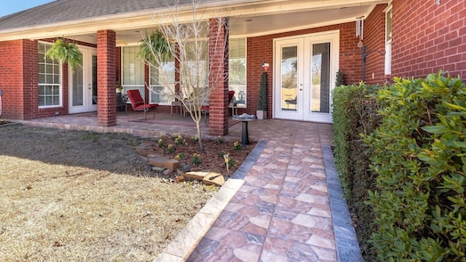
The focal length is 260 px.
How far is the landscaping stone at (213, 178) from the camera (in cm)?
353.6
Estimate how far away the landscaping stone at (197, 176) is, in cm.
368.8
